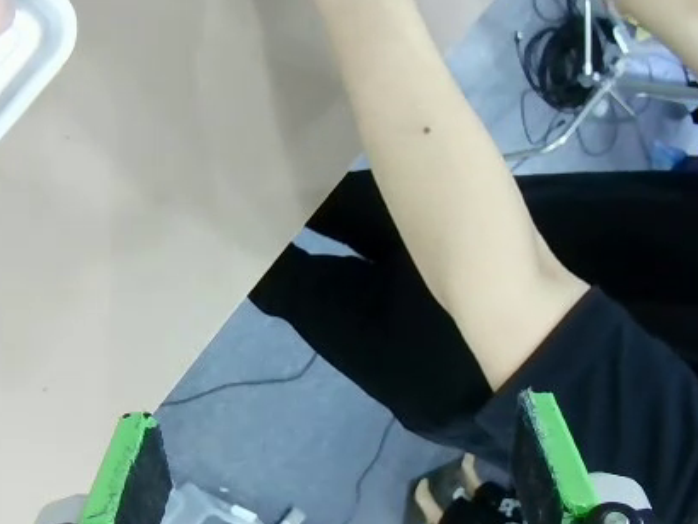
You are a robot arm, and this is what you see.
What's the depth to pixel (266, 320)? Tell me briefly.
Answer: 167.1 centimeters or so.
Depth reading at pixel (567, 22)? Tell me briefly.
Answer: Looks like 193.1 centimeters.
Say the depth of pixel (142, 55). Tell me briefly.
Answer: Approximately 41.6 centimeters.
How far away does pixel (17, 143) sit from the point where this was shot? Answer in a sentence.
Answer: The camera is 38.2 centimeters from pixel (17, 143).
